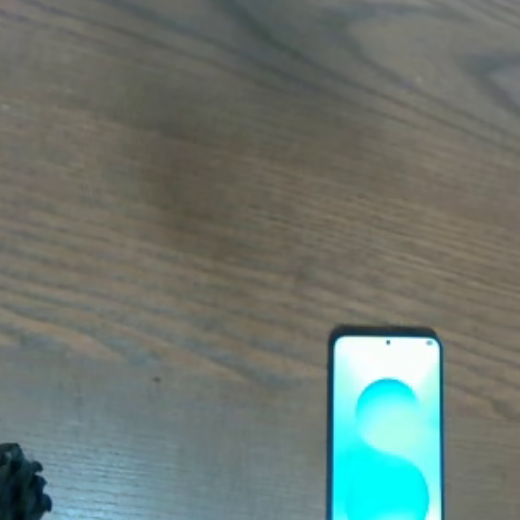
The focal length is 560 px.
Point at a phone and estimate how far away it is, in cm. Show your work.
Location: (384, 460)
Edge pixels: (327, 460), (442, 460)
Apparent size = 442 − 327 = 115 px
Physical size ≈ 7.5 cm
Distance from the camera = focal length × physical size ÷ apparent size = 560 × 7.5 ÷ 115 = 36.5 cm
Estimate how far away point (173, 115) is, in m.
0.348
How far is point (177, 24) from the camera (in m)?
0.356
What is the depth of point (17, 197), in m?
0.321
